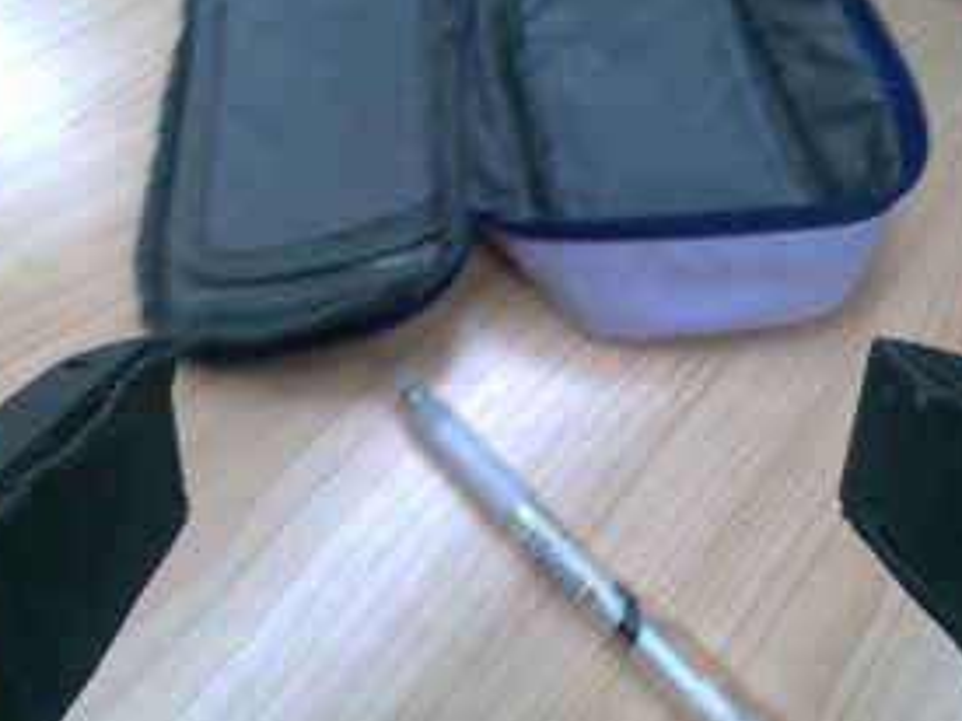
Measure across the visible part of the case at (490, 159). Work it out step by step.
Real span ≈ 24.0 cm
Edges: (159, 159), (925, 159)
Span in pixels = 925 − 159 = 766 px
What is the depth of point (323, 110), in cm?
24.3
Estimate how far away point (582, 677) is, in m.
0.182
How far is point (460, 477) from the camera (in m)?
0.207
